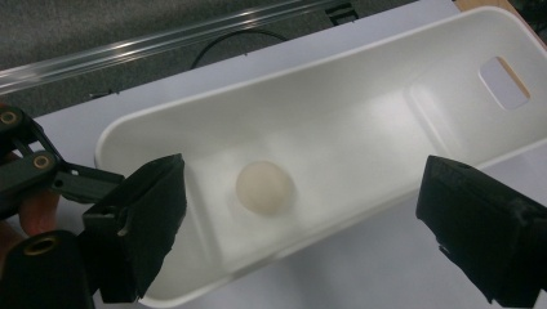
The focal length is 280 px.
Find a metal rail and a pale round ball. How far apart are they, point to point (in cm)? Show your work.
Metal rail: at (160, 44), depth: about 109.6 cm
Pale round ball: at (265, 187), depth: about 23.8 cm
Difference in the image plane: about 63.3 cm
Depth difference = 109.6 - 23.8 = 85.8 cm
Total distance = sqrt(difference in the image plane^2 + depth difference^2) = sqrt(63.3^2 + 85.8^2) = 106.6 cm
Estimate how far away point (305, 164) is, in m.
0.246
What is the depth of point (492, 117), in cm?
22.0
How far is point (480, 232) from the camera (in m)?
0.068
